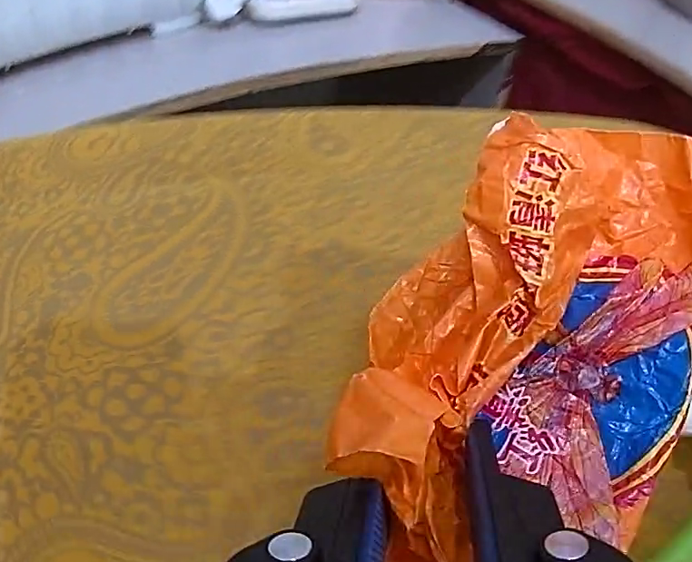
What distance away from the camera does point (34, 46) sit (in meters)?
0.48

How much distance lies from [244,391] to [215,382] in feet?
0.05

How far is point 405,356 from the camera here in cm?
13.1

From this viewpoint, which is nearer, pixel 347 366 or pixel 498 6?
pixel 347 366

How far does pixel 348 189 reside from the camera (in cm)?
34.2

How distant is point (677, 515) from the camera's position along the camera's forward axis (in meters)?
0.20

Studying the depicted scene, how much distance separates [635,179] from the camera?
134mm

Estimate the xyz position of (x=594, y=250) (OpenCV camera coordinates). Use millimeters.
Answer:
(62, -8, 130)

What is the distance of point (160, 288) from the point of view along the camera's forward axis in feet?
0.92

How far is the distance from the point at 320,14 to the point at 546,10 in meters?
0.29

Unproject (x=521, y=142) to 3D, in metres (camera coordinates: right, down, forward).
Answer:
(0.043, -0.035, 0.133)

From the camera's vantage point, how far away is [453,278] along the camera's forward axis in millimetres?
137

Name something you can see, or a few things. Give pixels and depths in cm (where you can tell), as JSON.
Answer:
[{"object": "crumpled orange wrapper", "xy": [553, 341], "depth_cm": 12.5}, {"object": "flat green packet", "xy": [687, 536]}, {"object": "yellow table", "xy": [62, 341], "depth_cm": 25.3}]

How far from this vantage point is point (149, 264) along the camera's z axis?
291 millimetres

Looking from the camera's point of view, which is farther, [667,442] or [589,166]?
[589,166]

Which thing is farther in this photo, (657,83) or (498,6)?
(498,6)

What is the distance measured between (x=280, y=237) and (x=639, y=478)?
0.23 meters

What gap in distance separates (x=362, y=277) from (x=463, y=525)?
193mm
